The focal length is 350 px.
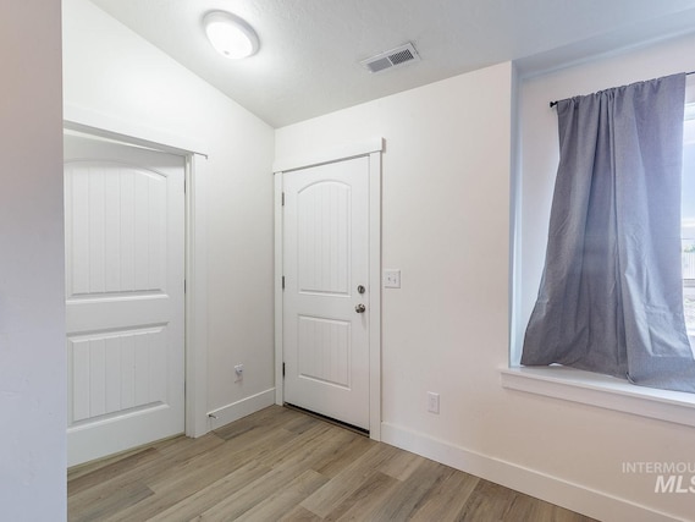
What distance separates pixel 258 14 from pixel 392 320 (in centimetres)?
193

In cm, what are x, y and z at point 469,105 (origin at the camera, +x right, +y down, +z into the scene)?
(71, -90, 202)

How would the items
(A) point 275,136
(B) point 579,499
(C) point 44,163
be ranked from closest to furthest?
(C) point 44,163
(B) point 579,499
(A) point 275,136

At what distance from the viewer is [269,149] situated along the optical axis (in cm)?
293

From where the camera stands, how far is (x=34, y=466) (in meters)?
1.13

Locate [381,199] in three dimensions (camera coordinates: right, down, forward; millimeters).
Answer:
(234, -414, 2366)

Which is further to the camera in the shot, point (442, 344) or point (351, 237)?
point (351, 237)

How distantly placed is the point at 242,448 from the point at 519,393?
175cm

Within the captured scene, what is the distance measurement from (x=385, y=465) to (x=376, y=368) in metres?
0.57

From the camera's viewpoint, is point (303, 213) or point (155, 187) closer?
point (155, 187)

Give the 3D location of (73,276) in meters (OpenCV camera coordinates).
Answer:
(-1.57, 0.09, 2.04)

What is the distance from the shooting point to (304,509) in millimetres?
1753

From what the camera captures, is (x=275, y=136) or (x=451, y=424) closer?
(x=451, y=424)

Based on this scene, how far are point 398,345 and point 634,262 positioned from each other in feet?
4.42

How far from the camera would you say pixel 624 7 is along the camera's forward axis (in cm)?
152

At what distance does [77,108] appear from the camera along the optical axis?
190 cm

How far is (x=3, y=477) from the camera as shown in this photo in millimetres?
1082

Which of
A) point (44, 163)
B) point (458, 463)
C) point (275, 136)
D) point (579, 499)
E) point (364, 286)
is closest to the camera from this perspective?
point (44, 163)

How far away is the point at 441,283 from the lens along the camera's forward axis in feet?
6.99

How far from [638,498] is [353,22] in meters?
2.65

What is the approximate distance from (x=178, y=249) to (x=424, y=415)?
6.47ft

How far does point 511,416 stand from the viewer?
1902mm

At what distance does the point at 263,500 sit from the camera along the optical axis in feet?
5.96
